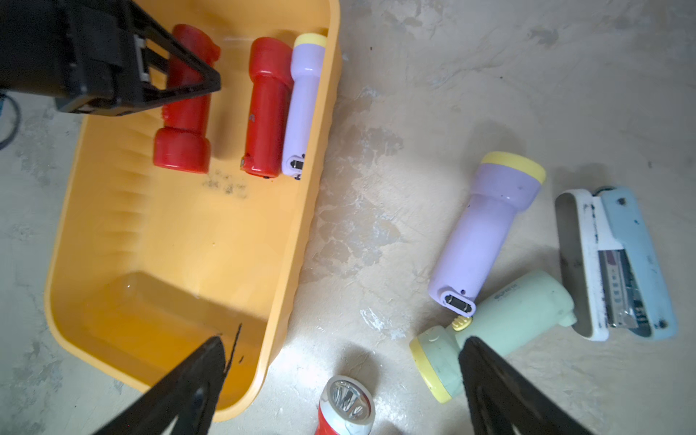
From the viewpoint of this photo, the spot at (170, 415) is 6.7 cm away.
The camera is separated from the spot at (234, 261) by 27.7 cm.
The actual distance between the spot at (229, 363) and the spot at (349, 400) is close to 12.5 cm.
